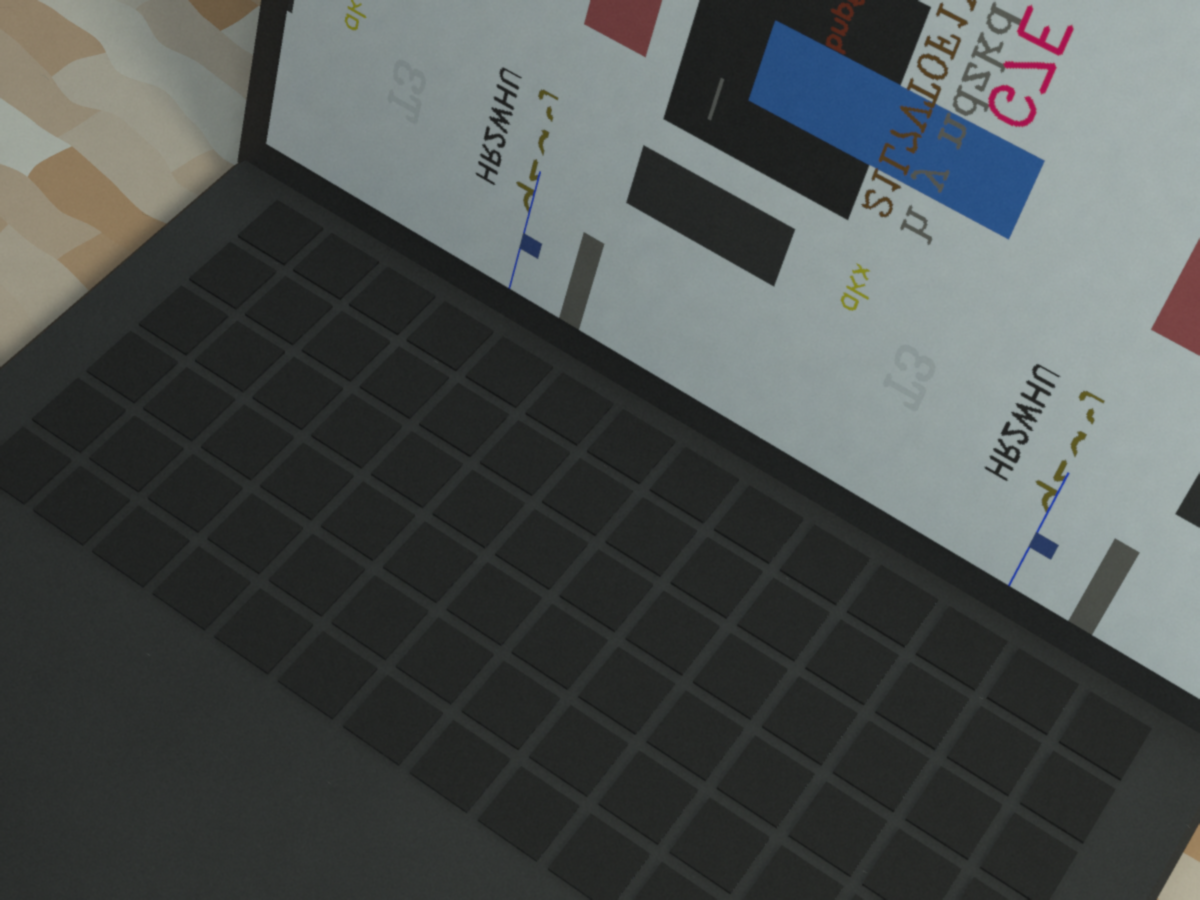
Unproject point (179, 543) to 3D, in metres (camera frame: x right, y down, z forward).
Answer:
(-0.100, 0.022, 0.459)

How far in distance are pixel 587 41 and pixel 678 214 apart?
0.046m

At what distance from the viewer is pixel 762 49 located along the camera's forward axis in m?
0.429

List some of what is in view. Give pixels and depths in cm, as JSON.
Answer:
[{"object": "laptop", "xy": [630, 469], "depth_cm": 48.0}]

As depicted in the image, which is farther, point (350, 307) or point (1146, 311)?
point (350, 307)

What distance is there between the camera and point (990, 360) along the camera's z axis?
0.433 meters

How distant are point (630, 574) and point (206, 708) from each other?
0.103 m

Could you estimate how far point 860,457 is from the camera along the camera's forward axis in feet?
1.524

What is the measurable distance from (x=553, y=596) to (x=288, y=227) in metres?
0.132

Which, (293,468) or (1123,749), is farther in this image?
(293,468)

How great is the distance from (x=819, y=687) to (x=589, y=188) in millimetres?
132

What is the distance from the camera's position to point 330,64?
499mm

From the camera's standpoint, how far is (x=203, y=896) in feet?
1.349

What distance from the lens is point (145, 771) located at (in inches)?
16.79

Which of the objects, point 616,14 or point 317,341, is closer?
point 616,14

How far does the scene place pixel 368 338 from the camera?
1.633ft

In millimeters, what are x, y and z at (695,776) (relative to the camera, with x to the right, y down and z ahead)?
(21, 73, 434)

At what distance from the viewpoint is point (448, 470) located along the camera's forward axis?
0.476 meters
